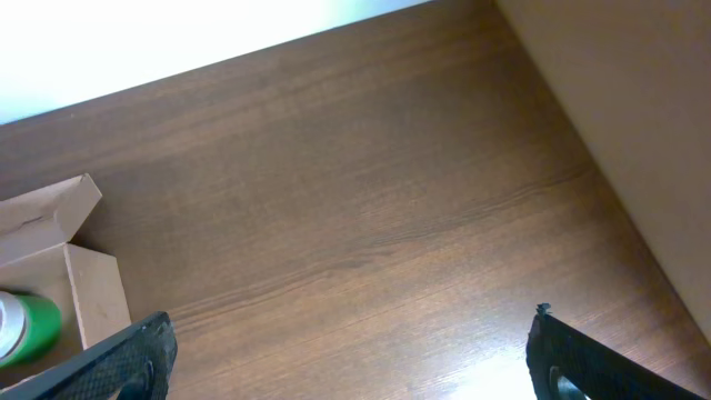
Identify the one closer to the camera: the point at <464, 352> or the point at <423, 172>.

The point at <464, 352>

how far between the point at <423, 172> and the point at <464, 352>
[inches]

Around 10.7 in

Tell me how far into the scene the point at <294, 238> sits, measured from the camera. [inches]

Around 21.3 in

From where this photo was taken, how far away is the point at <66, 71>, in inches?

Around 21.5 in

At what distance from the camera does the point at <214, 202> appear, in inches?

Around 21.9 in

